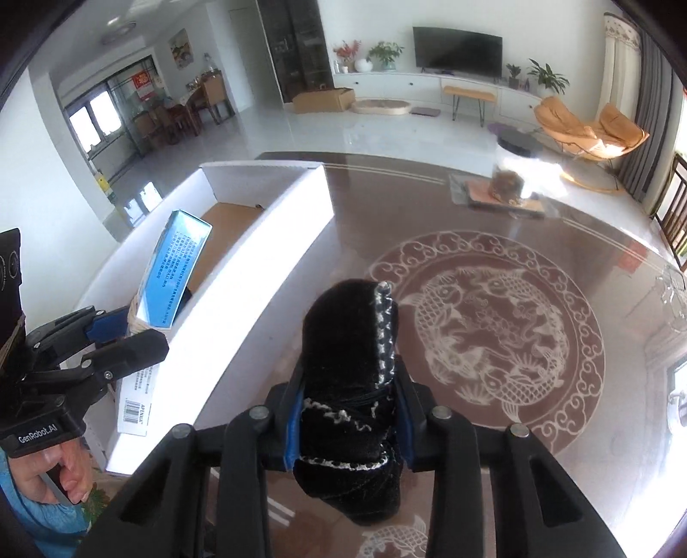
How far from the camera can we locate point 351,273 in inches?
14.02

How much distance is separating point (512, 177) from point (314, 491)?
0.495m

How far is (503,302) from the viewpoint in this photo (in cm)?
29.5

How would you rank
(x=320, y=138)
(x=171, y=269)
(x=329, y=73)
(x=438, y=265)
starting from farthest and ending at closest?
(x=329, y=73), (x=320, y=138), (x=438, y=265), (x=171, y=269)

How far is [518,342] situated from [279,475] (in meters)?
0.305

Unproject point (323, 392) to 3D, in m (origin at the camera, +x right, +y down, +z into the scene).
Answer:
(-0.009, 0.037, 0.095)

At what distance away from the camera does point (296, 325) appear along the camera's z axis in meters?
0.321

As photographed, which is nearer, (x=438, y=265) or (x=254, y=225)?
(x=254, y=225)

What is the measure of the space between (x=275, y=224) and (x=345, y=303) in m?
0.247

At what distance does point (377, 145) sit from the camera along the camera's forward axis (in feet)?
5.717

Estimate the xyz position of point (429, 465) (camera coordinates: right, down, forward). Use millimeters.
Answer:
(24, 51, 65)

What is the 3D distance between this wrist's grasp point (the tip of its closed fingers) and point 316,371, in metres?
0.035

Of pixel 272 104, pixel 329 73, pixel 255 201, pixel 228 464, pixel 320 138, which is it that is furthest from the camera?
pixel 272 104

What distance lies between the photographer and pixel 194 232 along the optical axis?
0.121 metres

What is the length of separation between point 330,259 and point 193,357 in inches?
8.90

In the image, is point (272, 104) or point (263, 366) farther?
point (272, 104)

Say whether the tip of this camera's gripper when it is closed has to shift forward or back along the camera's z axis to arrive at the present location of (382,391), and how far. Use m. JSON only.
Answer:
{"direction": "back", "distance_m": 0.037}

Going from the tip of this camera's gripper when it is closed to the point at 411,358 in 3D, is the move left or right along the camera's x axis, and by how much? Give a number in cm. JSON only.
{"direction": "right", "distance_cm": 6.8}

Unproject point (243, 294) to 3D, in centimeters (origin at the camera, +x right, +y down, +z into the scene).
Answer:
(-12.3, -0.1, 29.7)

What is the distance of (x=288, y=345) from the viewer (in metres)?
0.306

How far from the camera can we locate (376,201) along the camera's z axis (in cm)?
44.2

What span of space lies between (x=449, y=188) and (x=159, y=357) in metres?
0.500

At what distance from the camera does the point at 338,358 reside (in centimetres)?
9.5

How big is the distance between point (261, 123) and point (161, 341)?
349.4 cm

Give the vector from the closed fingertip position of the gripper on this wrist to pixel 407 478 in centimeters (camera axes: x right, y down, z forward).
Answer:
(5.6, 14.0, 7.5)

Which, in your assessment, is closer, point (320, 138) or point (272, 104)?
point (320, 138)

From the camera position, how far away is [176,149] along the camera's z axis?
3.022 meters
